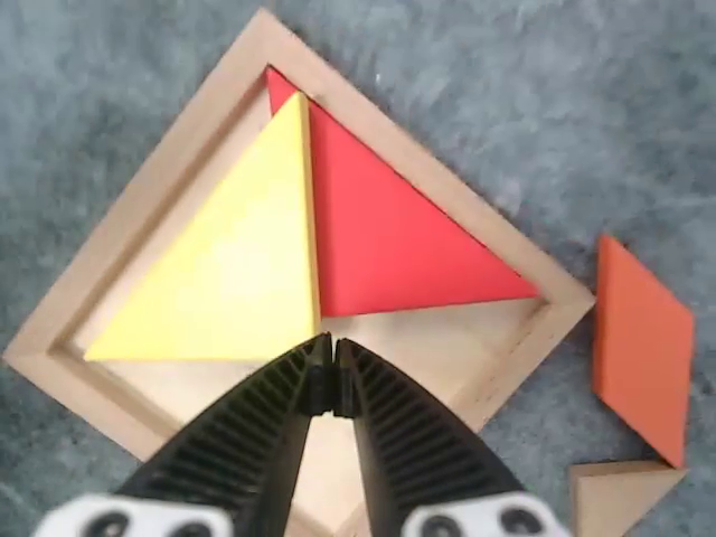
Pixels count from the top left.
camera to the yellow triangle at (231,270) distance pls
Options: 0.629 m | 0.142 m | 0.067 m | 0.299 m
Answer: 0.142 m
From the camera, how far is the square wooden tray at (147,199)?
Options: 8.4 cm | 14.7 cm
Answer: 14.7 cm
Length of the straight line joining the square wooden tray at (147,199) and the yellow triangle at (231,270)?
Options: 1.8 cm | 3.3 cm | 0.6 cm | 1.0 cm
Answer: 3.3 cm
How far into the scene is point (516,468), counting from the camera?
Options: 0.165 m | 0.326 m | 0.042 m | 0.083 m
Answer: 0.165 m
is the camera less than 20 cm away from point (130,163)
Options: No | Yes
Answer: Yes
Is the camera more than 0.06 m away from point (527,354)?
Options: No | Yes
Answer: Yes
